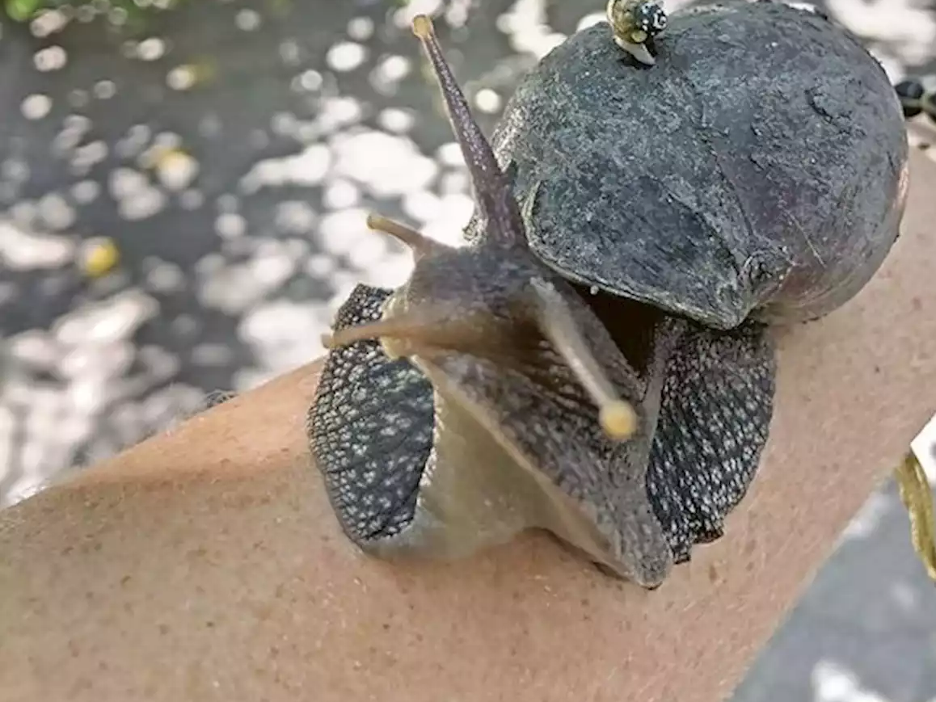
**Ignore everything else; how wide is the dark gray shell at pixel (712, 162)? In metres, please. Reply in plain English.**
I'd say 0.05 m.

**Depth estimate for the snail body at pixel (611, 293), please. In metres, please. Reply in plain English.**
0.27 m from the camera.

